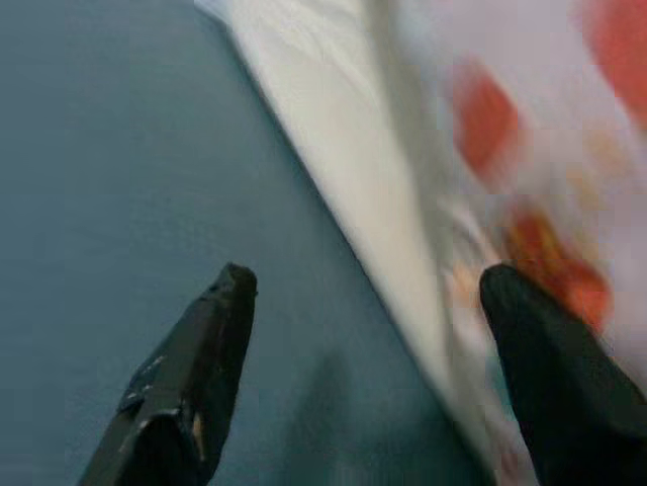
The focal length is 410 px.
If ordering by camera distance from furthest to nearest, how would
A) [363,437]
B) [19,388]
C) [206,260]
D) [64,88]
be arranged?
1. [64,88]
2. [206,260]
3. [363,437]
4. [19,388]

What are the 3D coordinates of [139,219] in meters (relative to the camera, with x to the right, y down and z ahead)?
(-0.106, -0.014, 0.235)

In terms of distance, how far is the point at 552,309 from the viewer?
7.8cm

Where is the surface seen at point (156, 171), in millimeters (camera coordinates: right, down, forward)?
(-115, -49, 282)

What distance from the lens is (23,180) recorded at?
20.8cm

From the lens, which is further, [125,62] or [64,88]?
[125,62]

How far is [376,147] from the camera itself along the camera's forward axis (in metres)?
0.328

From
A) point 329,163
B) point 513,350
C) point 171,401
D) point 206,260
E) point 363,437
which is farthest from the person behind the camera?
point 329,163

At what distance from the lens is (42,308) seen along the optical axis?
165 millimetres

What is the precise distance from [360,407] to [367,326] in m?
0.067

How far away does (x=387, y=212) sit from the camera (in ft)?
0.999

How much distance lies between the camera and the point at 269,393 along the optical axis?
19.7 cm

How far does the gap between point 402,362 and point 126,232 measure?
18.6 cm

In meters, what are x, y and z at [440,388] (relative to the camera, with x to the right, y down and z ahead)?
(0.070, 0.089, 0.254)

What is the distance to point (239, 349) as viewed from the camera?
87mm

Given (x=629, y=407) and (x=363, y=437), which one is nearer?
(x=629, y=407)

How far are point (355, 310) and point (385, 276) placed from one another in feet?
0.106

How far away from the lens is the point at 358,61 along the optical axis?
0.370 meters

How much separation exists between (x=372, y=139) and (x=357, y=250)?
91 mm

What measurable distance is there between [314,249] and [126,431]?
260 millimetres

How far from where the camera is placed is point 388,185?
12.19 inches

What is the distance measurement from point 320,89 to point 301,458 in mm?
329

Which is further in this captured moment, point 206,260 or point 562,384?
point 206,260
